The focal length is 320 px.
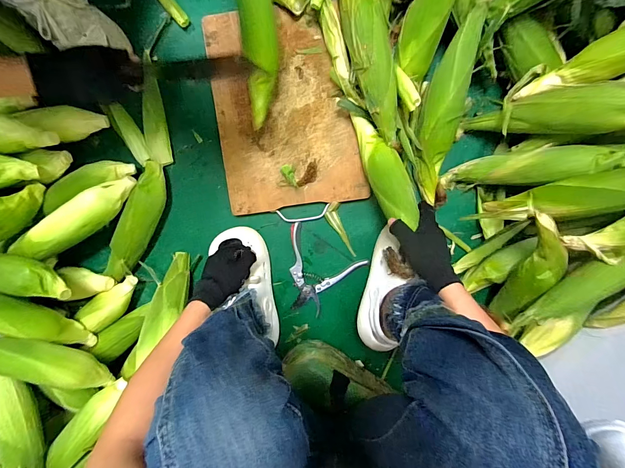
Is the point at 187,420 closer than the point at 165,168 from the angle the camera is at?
Yes

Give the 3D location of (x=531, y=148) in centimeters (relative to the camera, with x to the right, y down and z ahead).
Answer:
(38.9, -15.2, 58.6)

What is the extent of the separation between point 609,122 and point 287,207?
530 millimetres

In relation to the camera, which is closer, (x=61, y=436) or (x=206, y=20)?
(x=61, y=436)

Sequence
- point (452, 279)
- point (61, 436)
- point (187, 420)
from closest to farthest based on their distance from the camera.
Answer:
point (187, 420)
point (452, 279)
point (61, 436)

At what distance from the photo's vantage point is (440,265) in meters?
0.49

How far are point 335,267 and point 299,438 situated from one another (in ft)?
1.46

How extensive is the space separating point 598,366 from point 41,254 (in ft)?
3.12

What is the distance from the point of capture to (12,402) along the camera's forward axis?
505 mm

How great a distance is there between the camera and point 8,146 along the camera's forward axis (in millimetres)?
538

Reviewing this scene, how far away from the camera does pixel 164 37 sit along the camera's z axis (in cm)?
64.0

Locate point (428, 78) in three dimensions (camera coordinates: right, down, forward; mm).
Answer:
(218, -293, 622)

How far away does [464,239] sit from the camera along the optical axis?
2.219 feet

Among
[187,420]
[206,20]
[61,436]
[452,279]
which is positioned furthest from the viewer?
[206,20]

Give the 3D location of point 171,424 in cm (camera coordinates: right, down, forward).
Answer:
(-9.3, 12.6, 20.6)

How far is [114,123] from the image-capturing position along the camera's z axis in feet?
2.03

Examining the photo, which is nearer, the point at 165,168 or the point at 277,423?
the point at 277,423

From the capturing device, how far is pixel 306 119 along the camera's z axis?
0.63 metres

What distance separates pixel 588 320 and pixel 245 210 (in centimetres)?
63.4

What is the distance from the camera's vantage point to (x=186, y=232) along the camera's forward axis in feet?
2.19

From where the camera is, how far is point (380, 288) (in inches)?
23.18

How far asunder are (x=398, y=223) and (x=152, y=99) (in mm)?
522

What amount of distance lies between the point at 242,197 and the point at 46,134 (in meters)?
0.35
